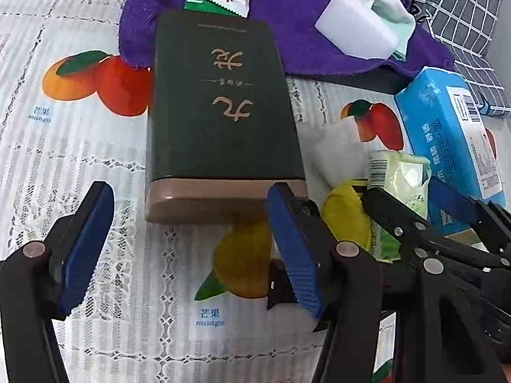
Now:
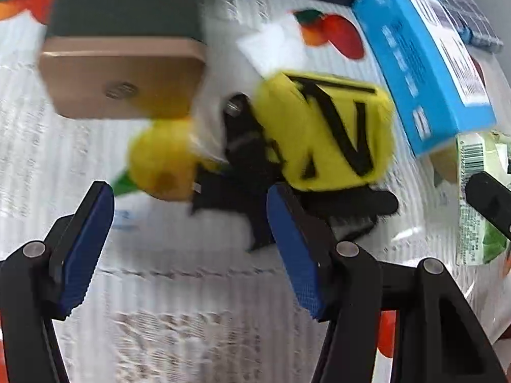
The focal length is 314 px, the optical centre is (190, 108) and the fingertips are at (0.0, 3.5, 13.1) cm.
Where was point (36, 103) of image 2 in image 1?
[118, 205]
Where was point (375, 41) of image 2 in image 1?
[413, 133]
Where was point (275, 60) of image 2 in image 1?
[339, 166]
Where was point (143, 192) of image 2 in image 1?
[229, 292]
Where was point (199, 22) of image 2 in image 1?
[301, 159]
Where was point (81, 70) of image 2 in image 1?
[194, 209]
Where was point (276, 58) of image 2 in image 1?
[340, 164]
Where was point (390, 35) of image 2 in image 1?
[428, 131]
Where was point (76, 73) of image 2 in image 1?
[187, 210]
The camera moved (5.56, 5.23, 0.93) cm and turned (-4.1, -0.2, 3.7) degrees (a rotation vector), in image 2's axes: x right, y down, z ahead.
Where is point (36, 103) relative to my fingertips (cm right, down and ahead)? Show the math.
Same point in image 1: (118, 205)
Lens distortion: too large to triangulate
Depth by eye ≈ 17.7 cm
Right of the camera ≈ -9.5 cm
Down from the camera ≈ -0.3 cm
Offset = (right, down, depth) - fingertips = (-9.5, -0.3, 17.7) - (0.0, 3.5, 13.1) = (-9.5, -3.8, 4.6) cm
Between the fingers? no
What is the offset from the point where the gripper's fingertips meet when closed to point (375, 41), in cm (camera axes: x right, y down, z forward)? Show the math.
Same point in image 1: (413, 133)
Lens distortion: too large to triangulate
Depth by eye ≈ 24.3 cm
Right of the camera ≈ 16.7 cm
Down from the camera ≈ -6.0 cm
Offset = (right, down, depth) - fingertips = (16.7, -6.0, 24.3) - (0.0, 3.5, 13.1) = (16.7, -9.5, 11.2) cm
Between the fingers? no
